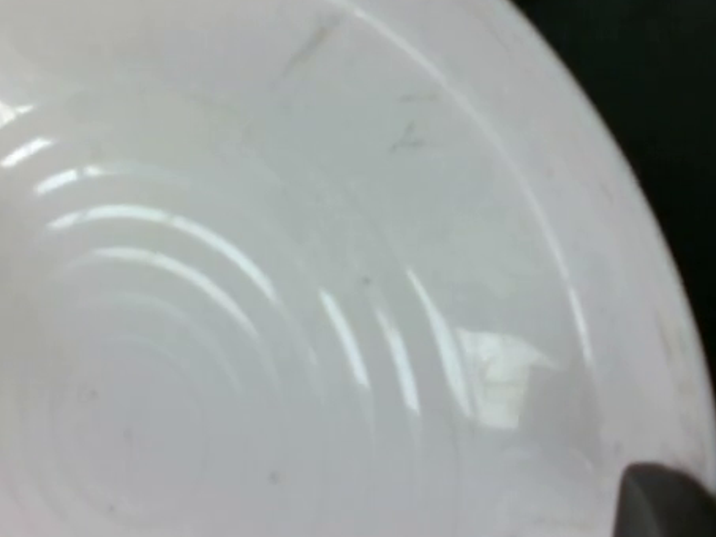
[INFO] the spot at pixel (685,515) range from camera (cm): 10.2
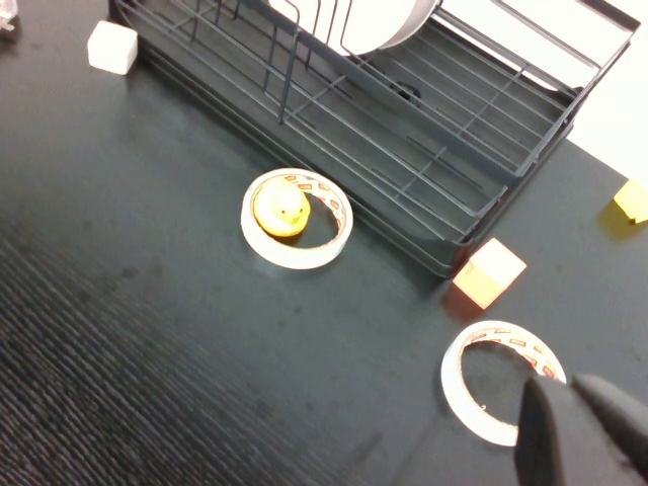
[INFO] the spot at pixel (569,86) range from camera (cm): 67.3
